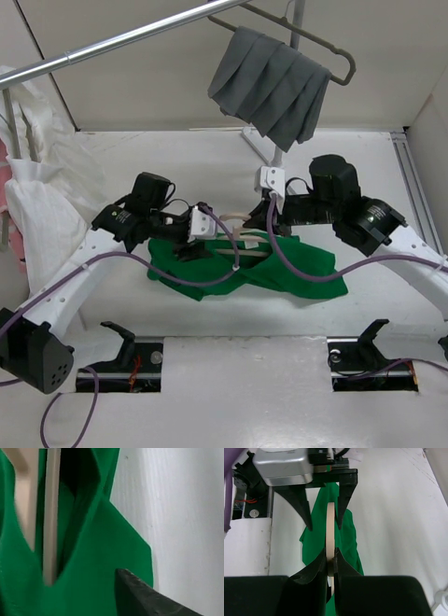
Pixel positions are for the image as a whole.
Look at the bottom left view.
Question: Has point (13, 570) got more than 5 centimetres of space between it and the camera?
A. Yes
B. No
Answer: A

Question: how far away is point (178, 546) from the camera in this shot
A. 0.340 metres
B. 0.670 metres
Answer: A

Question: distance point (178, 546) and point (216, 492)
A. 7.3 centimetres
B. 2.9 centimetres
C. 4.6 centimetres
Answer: A

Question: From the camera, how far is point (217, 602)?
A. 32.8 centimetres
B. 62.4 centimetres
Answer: A

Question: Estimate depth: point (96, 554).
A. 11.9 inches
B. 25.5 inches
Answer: A

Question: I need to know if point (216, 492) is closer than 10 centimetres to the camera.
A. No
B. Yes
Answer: A

